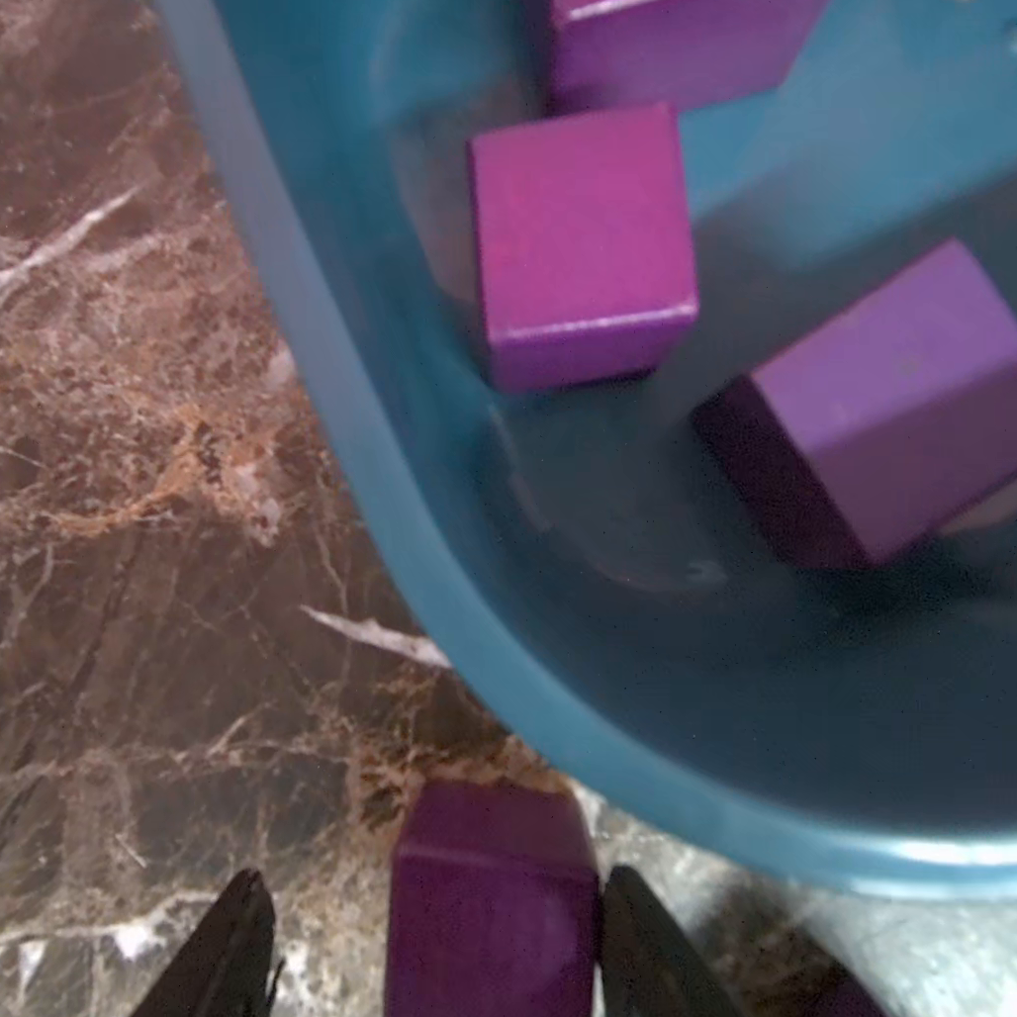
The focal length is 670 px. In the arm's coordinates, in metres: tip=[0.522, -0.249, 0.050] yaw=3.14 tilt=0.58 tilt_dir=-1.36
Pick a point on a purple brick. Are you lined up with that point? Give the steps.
Purple brick: at (497, 882)
Where the gripper would land: (432, 901)
Gap right in the picture ≈ 0.009 m
Gap up in the picture ≈ 0.006 m
Picture right, in the arm's axes = (cos(yaw), sin(yaw)) = (cos(3.14), sin(3.14)) = (-1.000, 0.002)
Picture up, in the arm's axes = (-sin(yaw), cos(yaw)) = (-0.002, -1.000)
Move = gap right · picture right + gap up · picture up = 0.009 · (-1.000, 0.002) + 0.006 · (-0.002, -1.000) = (-0.009, -0.006) m
New position = tip + move = (0.522, -0.249) + (-0.009, -0.006) = (0.513, -0.255) m
Distance to move = √((-0.009)² + (-0.006)²) = 0.011 m
Lined up (within 0.02 m)? 0.011 < 0.02, so yes
